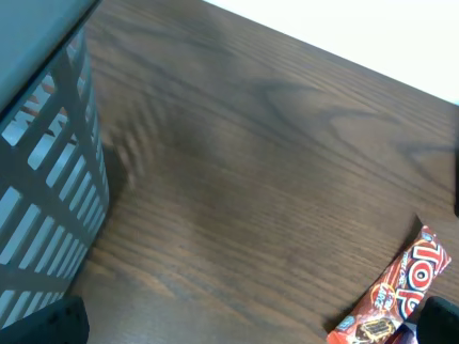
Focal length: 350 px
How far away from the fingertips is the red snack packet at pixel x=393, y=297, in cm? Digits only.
29.8

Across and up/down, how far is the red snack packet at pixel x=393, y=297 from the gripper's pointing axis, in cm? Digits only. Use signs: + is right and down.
[14.2, 17.5]

